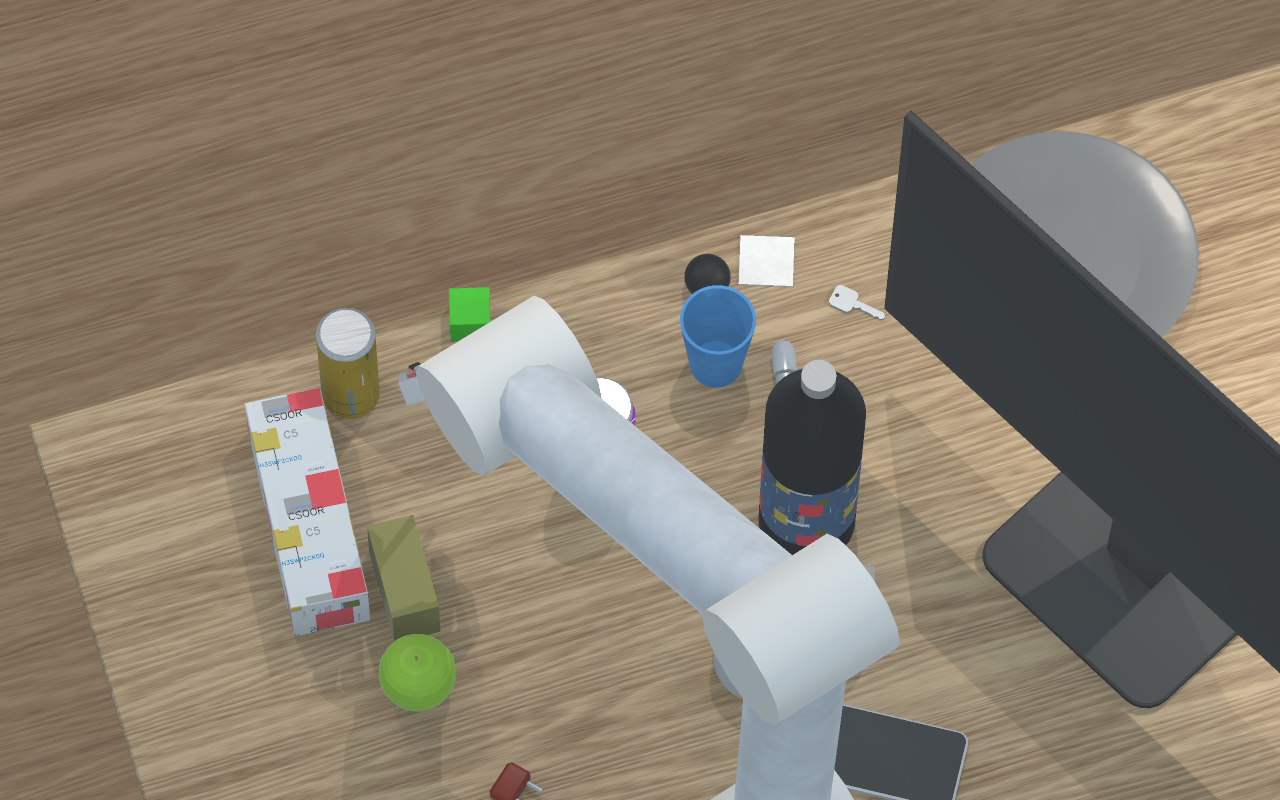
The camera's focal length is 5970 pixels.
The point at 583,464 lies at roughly 15.9 feet from the camera.
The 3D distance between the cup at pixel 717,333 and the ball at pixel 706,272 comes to 0.2 feet.
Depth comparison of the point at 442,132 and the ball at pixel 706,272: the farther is the point at 442,132.
